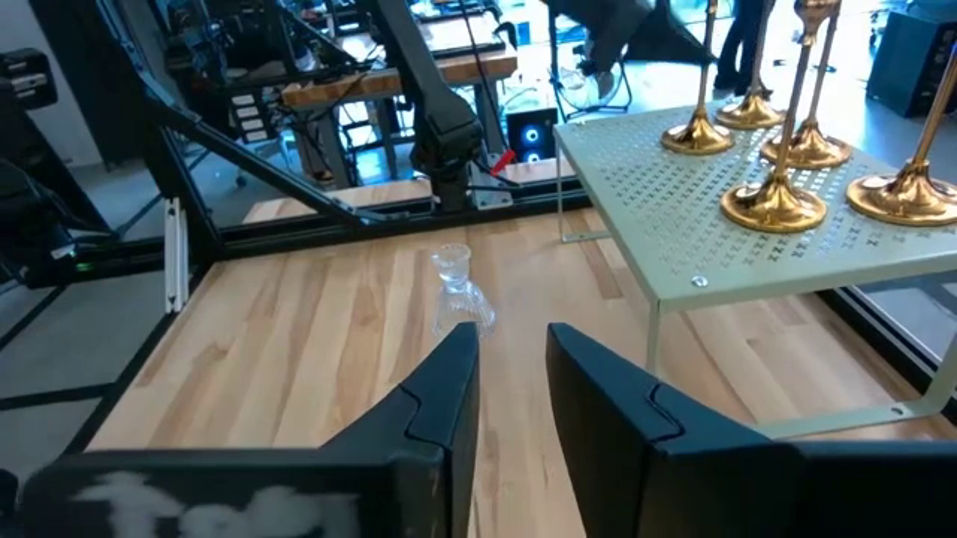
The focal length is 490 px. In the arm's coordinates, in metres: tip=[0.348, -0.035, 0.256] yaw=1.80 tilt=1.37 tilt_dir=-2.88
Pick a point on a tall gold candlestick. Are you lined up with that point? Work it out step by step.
Tall gold candlestick: at (905, 199)
Where the gripper would land if it went straight down: below the picture
Offset right in the picture ≈ 0.260 m
Offset up in the picture ≈ 0.211 m
Picture right, in the arm's axes = (cos(yaw), sin(yaw)) = (cos(1.80), sin(1.80)) = (-0.227, 0.974)
Picture up, in the arm's axes = (-sin(yaw), cos(yaw)) = (-0.974, -0.227)
Move = offset right × picture right + offset up × picture up = 0.260 × (-0.227, 0.974) + 0.211 × (-0.974, -0.227) = (-0.265, 0.205) m
New position = tip + move = (0.348, -0.035) + (-0.265, 0.205) = (0.083, 0.170) m
Distance to move = √((-0.265)² + 0.205²) = 0.335 m
Lined up (within 0.02 m)? 0.335 ≥ 0.02, so no
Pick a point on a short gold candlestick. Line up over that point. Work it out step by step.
Short gold candlestick: at (818, 151)
Where the gripper would land if it went straight down: below the picture
Offset right in the picture ≈ 0.256 m
Offset up in the picture ≈ 0.301 m
Picture right, in the arm's axes = (cos(yaw), sin(yaw)) = (cos(1.80), sin(1.80)) = (-0.227, 0.974)
Picture up, in the arm's axes = (-sin(yaw), cos(yaw)) = (-0.974, -0.227)
Move = offset right × picture right + offset up × picture up = 0.256 × (-0.227, 0.974) + 0.301 × (-0.974, -0.227) = (-0.351, 0.181) m
New position = tip + move = (0.348, -0.035) + (-0.351, 0.181) = (-0.003, 0.146) m
Distance to move = √((-0.351)² + 0.181²) = 0.395 m
Lined up before moving (within 0.02 m)? 0.395 ≥ 0.02, so no
